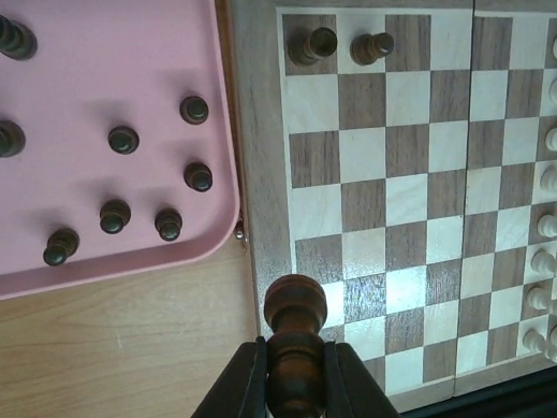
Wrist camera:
Q1. Work out whether the point at (301, 368) or the point at (277, 127) is the more distant one.
A1. point at (277, 127)

Q2. Looking at this photo, what's the depth of the point at (38, 125)? Measure in centimeters. Number only.
A2. 22

Q3. Any idea how far the point at (91, 227) is from the point at (185, 408)? Measure in centimeters. Number only.
A3. 14

Q4. Could you work out the distance between the point at (157, 384) and the point at (331, 137)? Measure in centimeters. Number only.
A4. 19

Q5. camera to the point at (91, 227) distance pls
Measure in centimeters. Number only.
A5. 23

Q6. Which object, the point at (331, 137) or the point at (185, 408), has more distance to the camera?
A6. point at (185, 408)

